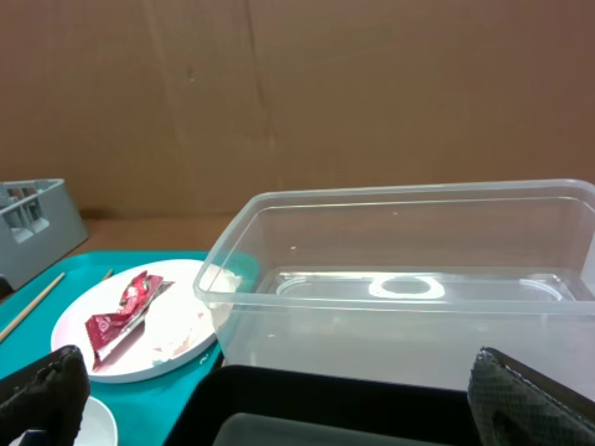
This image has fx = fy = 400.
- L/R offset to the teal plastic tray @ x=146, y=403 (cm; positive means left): 10.7
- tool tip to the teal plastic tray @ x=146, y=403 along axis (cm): 16.3
